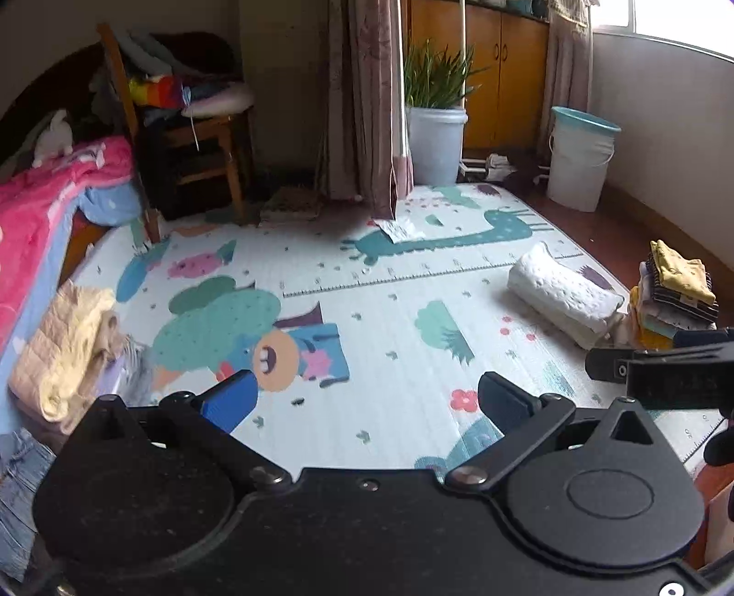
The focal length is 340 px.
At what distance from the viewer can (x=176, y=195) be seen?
41.79 inches

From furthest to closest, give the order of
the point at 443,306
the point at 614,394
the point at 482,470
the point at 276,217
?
the point at 276,217, the point at 443,306, the point at 614,394, the point at 482,470

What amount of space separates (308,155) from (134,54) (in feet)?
2.945

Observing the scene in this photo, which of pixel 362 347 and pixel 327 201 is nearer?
pixel 362 347

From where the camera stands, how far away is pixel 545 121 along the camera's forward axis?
162.3 centimetres

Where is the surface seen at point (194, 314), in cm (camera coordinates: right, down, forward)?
(-44.3, 3.7, 79.4)

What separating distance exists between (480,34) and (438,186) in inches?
37.90

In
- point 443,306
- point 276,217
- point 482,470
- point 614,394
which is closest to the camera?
point 482,470

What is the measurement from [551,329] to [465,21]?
5.374ft

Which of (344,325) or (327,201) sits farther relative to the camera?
(327,201)

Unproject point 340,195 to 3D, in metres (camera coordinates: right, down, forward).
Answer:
(-0.099, -0.371, 1.183)

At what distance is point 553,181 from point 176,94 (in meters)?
1.652

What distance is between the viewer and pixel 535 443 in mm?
70

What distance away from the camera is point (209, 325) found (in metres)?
0.764

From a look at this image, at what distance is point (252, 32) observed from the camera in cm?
105.1

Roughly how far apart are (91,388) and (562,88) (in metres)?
2.394

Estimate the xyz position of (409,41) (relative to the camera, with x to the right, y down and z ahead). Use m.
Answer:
(0.206, -1.281, 1.337)

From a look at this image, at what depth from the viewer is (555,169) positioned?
4.563 ft

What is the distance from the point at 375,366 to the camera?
0.675 metres

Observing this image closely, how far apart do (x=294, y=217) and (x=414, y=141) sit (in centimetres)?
63.1

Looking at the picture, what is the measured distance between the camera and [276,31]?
1.064 metres

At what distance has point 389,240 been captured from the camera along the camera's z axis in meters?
1.077
